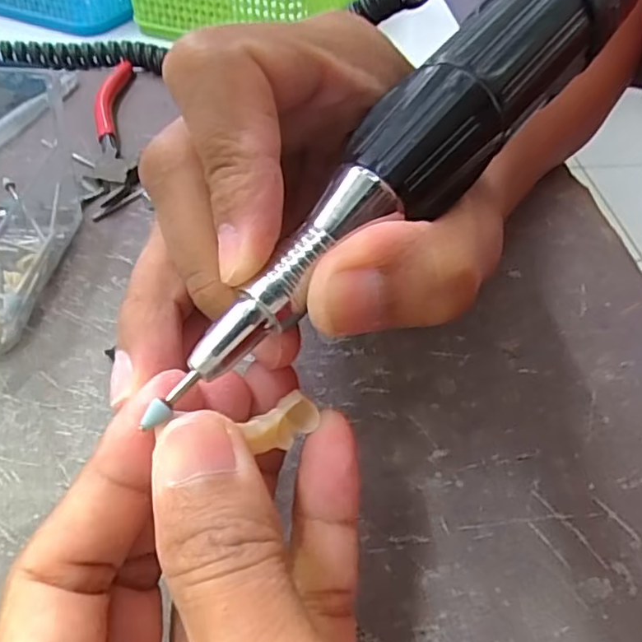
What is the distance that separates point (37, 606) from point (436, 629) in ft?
0.311

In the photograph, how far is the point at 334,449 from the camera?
0.423 feet

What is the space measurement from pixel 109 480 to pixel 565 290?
7.30 inches

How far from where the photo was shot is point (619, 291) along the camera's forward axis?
9.17 inches

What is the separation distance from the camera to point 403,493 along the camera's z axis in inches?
6.86

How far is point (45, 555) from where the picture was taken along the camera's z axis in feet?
0.343

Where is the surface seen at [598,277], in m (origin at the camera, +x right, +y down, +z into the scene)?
(0.108, -0.017, 0.239)

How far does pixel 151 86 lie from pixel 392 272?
11.47 inches

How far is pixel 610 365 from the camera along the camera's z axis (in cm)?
20.9

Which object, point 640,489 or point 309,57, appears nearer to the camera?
point 309,57

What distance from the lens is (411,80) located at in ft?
0.443

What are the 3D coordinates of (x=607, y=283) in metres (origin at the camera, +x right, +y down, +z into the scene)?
(0.110, -0.015, 0.236)

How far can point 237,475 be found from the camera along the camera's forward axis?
10.7 cm

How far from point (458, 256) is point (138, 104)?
0.888ft

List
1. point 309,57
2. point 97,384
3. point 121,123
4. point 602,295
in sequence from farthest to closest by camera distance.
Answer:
point 121,123 → point 602,295 → point 97,384 → point 309,57

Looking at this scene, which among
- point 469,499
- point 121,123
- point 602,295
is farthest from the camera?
point 121,123

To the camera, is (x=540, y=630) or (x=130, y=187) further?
(x=130, y=187)

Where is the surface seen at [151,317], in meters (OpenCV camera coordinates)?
(-0.036, -0.001, 0.126)

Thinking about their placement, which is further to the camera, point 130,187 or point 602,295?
point 130,187

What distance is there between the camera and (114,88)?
332 mm

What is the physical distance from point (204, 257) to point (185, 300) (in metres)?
0.013

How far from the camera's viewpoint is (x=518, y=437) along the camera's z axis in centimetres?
18.8

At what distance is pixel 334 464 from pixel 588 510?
0.088m
